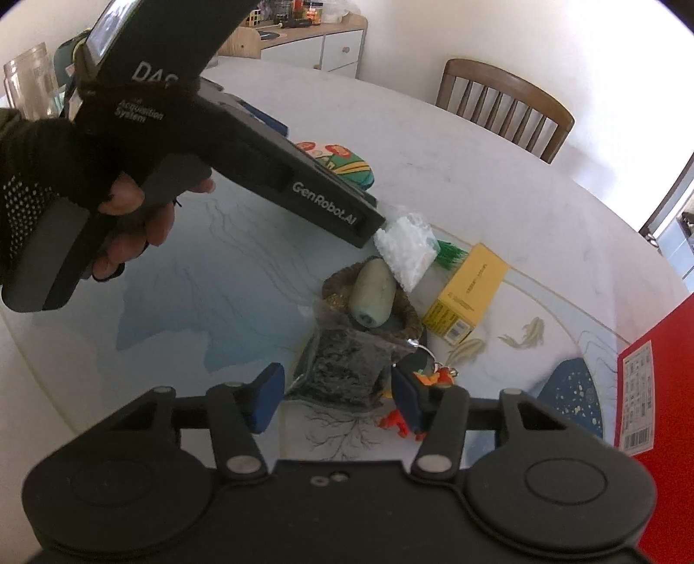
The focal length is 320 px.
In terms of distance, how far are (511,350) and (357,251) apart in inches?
5.45

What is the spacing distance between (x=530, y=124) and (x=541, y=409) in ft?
3.66

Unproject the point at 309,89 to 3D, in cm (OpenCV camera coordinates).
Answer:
(-4.9, -32.2, 42.7)

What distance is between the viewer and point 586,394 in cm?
19.7

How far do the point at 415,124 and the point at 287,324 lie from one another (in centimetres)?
34.6

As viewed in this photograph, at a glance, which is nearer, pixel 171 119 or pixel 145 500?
pixel 145 500

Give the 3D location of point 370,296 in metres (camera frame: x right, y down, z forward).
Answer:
(0.018, 0.000, 0.195)

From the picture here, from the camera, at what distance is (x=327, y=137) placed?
0.34 meters

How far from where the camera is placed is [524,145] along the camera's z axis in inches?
34.67

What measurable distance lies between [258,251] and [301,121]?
224mm

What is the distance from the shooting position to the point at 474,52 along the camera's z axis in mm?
773

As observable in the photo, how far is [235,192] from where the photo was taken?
0.879 ft

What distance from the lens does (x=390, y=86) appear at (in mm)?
1002

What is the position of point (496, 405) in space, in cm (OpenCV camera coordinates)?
(4.5, 3.1, 8.2)

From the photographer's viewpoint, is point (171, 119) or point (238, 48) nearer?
point (171, 119)

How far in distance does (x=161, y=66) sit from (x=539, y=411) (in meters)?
0.15

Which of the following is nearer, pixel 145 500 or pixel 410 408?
pixel 145 500

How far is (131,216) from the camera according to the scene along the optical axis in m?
0.12

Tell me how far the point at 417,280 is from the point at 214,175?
0.21m

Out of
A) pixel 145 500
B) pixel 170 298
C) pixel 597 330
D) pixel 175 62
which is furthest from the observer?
pixel 597 330

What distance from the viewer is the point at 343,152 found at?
0.23m

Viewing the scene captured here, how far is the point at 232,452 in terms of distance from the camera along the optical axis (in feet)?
0.20

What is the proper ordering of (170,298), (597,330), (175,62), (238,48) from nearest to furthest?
(175,62)
(170,298)
(597,330)
(238,48)
